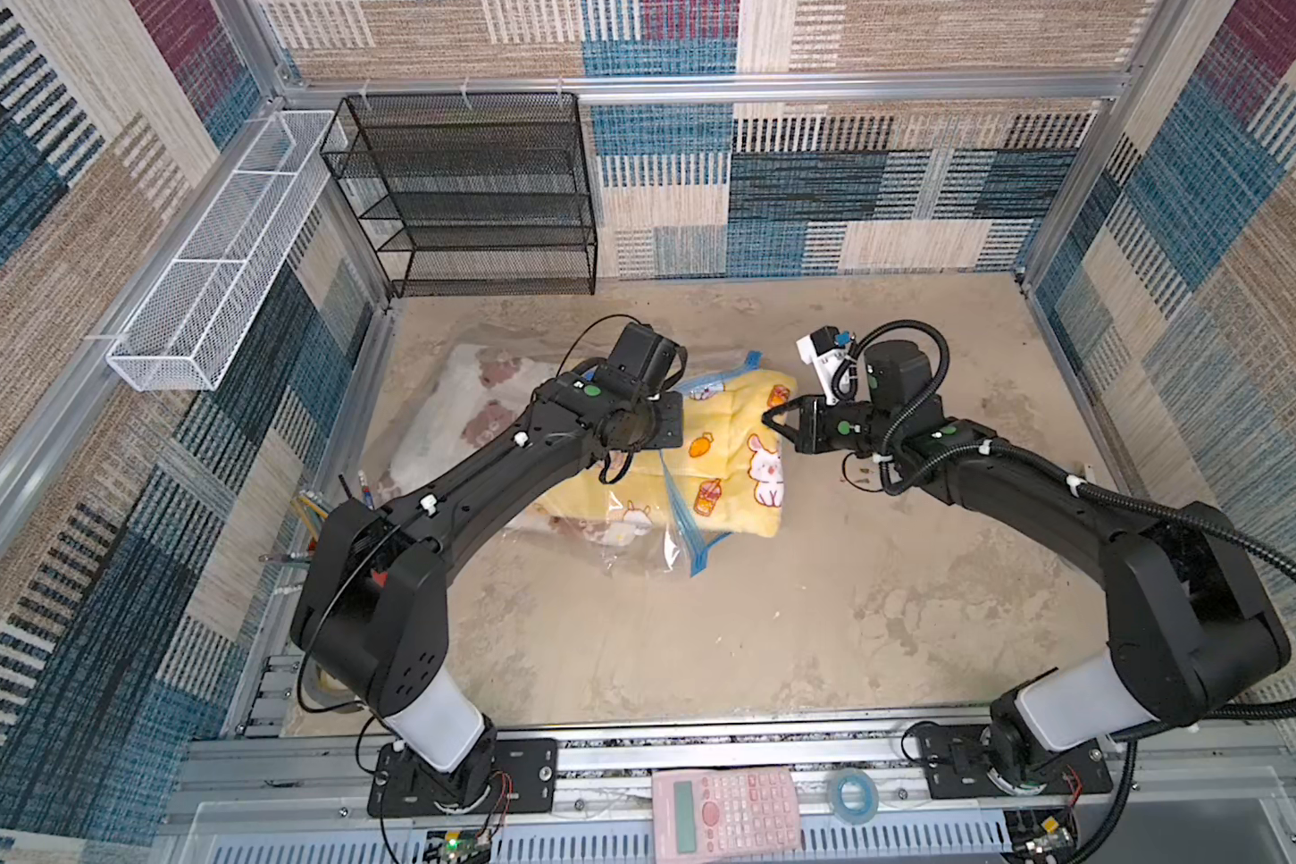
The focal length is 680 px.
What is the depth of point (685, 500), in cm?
85.5
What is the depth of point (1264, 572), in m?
0.781
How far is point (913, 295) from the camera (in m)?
1.205
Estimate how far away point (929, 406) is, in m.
0.688
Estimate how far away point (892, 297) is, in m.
1.201
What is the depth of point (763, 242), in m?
1.212
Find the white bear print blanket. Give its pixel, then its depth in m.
(480, 385), 1.044 m
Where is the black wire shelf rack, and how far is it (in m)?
(486, 192), 1.119 m
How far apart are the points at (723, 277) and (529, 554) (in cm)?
60.7
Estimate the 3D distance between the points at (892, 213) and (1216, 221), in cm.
45.3
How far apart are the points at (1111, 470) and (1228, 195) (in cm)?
43.3
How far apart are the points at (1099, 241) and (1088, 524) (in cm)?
72.6
